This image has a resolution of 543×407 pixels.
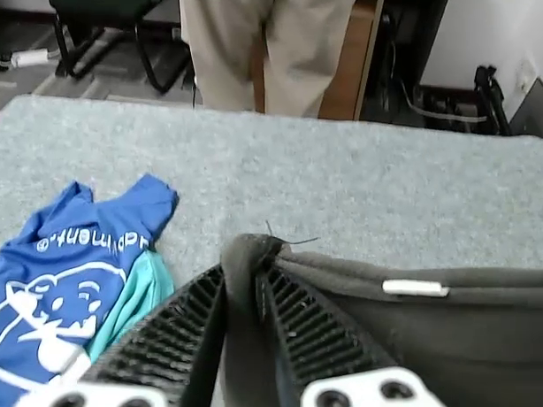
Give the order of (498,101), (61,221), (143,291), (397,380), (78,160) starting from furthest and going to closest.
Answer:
1. (498,101)
2. (78,160)
3. (61,221)
4. (143,291)
5. (397,380)

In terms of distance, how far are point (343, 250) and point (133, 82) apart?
5.493 feet

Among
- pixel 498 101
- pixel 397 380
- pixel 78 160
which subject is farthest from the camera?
pixel 498 101

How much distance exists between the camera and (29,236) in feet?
1.51

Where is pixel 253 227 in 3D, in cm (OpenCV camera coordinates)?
(-2.1, 2.9, 47.3)

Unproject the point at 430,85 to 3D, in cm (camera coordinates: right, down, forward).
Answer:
(50.0, -37.2, 127.4)

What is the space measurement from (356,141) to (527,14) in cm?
73.7

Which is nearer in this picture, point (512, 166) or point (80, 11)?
point (512, 166)

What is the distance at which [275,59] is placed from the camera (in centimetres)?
74.6

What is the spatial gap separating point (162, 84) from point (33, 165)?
132.5cm

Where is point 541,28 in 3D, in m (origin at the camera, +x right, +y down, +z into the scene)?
(0.619, -0.400, 0.920)

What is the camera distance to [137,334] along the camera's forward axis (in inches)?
3.63

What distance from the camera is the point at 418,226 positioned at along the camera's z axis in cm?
45.9

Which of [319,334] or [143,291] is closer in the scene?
[319,334]

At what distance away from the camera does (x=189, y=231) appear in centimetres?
47.6

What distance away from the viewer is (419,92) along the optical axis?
1308 mm

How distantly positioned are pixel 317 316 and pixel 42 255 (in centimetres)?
42.7

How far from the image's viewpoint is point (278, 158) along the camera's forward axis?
0.55m

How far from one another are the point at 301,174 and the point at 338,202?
2.58 inches

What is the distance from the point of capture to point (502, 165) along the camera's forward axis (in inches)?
20.21

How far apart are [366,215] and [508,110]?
0.81m

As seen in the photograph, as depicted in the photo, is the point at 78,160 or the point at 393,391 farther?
the point at 78,160

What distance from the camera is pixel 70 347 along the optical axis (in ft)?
1.21
